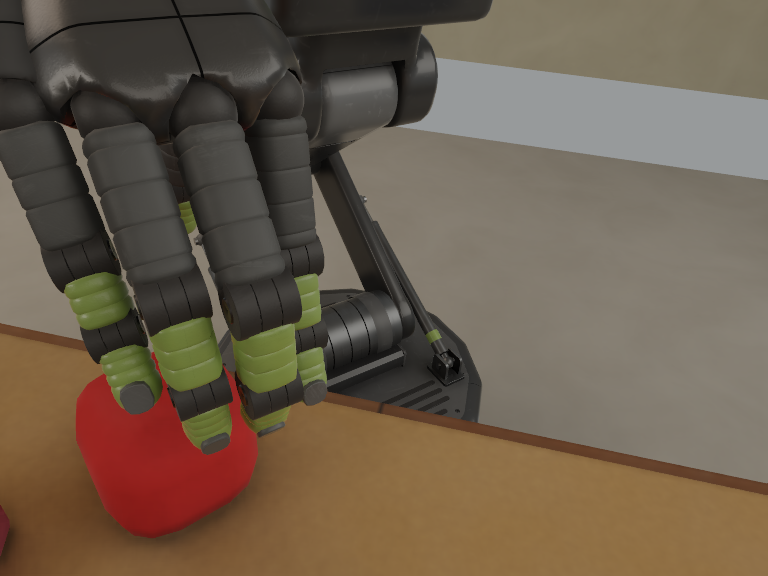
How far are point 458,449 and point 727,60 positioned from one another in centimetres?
393.0

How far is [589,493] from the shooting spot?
0.254m

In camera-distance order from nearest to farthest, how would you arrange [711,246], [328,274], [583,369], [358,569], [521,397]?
[358,569] → [521,397] → [583,369] → [328,274] → [711,246]

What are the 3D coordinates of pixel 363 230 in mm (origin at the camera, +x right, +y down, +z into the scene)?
(-39, -110, 1097)

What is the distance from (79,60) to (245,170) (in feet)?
0.136

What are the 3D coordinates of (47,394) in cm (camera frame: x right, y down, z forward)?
(-16.3, 5.2, 27.9)

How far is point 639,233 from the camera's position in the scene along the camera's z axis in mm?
2052

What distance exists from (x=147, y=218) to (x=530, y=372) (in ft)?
4.614

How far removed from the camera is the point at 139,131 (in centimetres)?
13.2

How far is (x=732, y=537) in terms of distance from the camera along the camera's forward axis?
9.51 inches

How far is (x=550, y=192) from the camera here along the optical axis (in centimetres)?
226.5

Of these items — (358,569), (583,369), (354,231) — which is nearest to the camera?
(358,569)

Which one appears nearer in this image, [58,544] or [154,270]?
[154,270]

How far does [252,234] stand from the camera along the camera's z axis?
137 millimetres

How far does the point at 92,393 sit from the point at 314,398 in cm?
8.8

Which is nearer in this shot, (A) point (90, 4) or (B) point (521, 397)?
(A) point (90, 4)

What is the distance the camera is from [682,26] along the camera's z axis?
3308 mm

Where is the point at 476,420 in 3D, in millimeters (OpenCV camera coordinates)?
(162, 232, 1003)

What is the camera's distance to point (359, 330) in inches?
39.92

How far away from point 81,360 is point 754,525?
327 mm

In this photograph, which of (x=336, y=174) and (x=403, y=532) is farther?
(x=336, y=174)

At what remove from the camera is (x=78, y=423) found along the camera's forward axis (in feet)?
0.676
